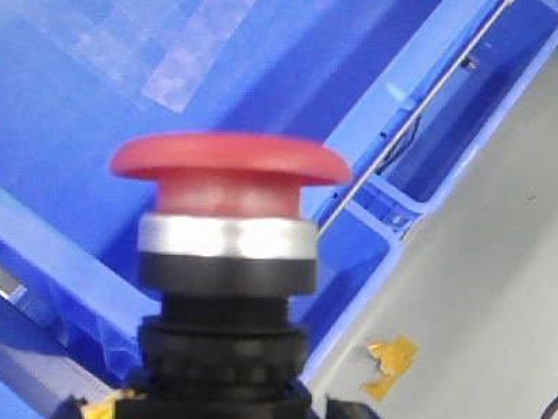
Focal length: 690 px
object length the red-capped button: 3.7 cm
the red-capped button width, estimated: 1.3 cm
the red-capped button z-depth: 10.7 cm
